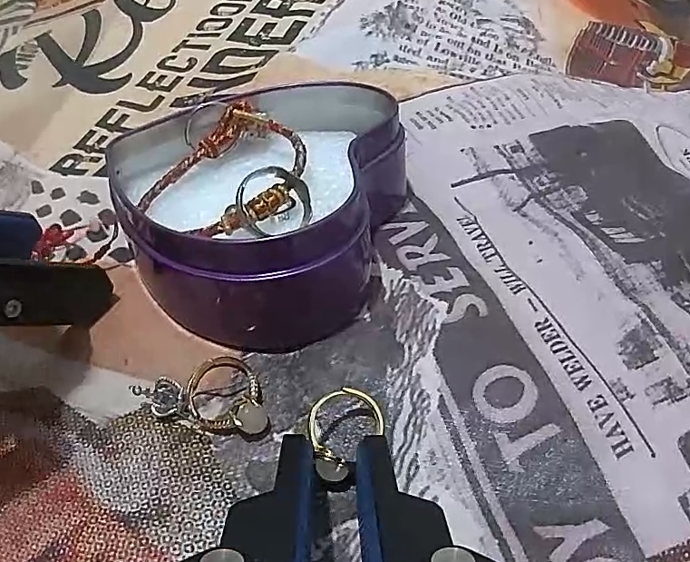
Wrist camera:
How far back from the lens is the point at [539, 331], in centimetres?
14.3 cm.
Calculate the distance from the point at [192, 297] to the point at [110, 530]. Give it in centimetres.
6.3 cm.
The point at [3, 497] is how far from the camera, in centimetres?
11.5 cm.
